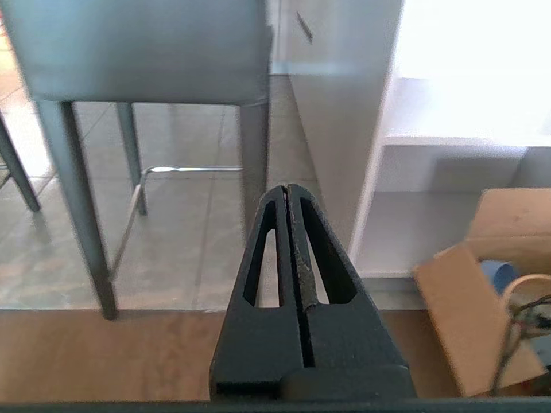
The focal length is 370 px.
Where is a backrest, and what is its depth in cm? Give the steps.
Location: (118, 50)
Endpoints: (15, 52), (269, 52)
Size in pixels = 269 - 15 = 254 px
Actual size ≈ 38.1 cm
Distance = focal length * actual size / size in pixels = 370 * 38.1 / 254 = 55.5 cm
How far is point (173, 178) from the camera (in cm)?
142.6
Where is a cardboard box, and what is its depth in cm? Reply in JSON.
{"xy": [528, 222], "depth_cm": 78.8}
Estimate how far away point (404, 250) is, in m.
0.934
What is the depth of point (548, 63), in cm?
91.8
